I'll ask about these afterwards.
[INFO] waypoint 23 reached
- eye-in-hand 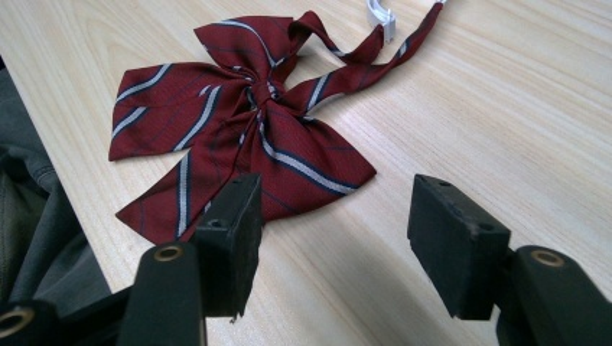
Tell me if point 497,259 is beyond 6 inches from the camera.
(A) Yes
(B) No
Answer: B
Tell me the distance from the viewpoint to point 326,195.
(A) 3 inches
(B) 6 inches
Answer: B
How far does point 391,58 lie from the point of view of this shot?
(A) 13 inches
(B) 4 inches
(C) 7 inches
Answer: C
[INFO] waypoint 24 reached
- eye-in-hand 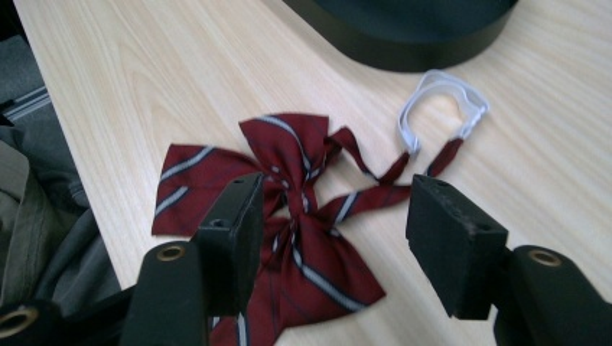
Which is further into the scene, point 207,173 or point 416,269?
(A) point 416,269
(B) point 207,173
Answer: B
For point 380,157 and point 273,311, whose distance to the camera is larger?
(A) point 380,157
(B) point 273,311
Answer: A
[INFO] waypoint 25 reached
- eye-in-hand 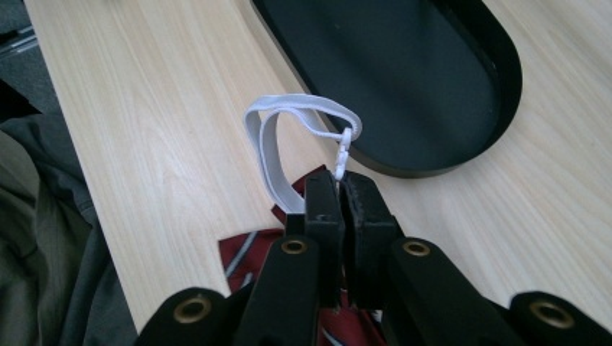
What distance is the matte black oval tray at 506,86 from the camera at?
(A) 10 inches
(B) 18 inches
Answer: A
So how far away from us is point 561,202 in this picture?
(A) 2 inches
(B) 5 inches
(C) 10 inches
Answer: C
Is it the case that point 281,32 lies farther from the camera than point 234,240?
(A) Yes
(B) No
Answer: A
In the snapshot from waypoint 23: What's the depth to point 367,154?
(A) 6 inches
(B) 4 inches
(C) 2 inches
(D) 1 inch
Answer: A
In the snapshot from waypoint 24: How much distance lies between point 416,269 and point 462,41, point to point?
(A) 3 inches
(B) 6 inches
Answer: B
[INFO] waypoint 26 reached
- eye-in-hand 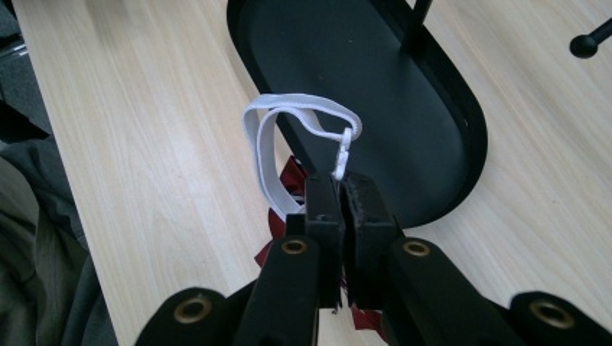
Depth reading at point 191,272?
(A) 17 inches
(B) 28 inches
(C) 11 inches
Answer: C
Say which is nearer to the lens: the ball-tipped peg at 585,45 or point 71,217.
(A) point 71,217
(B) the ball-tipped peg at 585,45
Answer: B
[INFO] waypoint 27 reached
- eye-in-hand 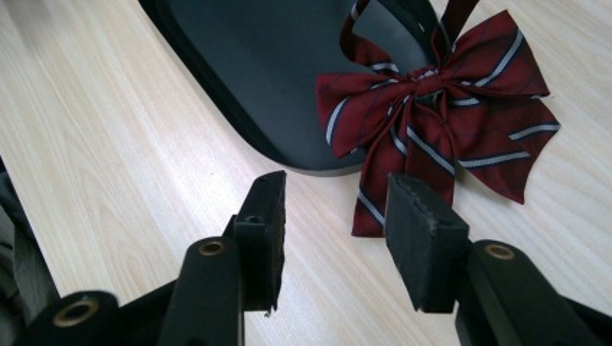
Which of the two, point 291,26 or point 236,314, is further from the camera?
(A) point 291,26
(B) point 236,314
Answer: A
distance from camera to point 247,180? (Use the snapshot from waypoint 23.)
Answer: 4 inches
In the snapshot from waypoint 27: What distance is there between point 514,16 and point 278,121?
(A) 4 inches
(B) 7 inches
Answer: B
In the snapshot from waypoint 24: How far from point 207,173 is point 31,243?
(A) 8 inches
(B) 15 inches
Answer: A
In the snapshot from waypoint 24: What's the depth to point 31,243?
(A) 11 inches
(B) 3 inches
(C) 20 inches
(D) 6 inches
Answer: A
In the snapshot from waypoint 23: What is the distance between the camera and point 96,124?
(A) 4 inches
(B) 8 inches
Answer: B
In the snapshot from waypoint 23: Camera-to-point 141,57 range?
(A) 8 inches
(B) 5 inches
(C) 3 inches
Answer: A
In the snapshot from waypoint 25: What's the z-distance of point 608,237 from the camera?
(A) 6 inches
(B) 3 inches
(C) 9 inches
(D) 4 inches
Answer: C
